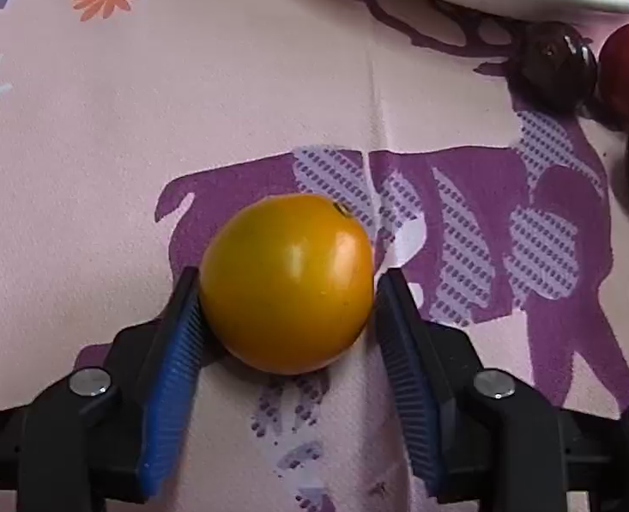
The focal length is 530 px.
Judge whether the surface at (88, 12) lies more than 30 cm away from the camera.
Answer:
no
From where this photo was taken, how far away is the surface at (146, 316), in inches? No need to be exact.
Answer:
approximately 5 in
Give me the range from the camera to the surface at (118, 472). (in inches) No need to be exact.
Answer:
approximately 3 in
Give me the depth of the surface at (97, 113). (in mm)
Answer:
approximately 156 mm
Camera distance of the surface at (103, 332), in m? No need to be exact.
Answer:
approximately 0.12 m
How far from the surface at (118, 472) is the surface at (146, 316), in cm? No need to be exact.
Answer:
approximately 6 cm
